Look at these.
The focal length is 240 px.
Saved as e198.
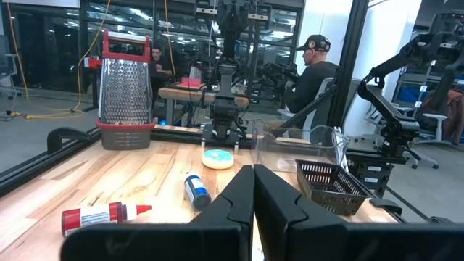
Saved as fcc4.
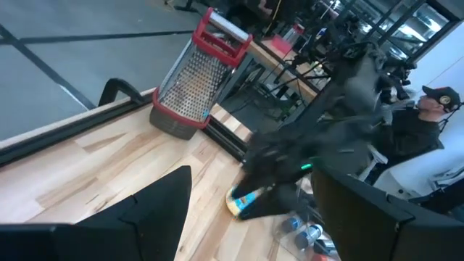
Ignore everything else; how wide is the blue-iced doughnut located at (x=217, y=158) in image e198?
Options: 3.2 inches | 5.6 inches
3.2 inches
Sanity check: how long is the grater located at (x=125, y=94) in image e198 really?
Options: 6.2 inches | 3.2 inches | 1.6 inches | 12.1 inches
12.1 inches
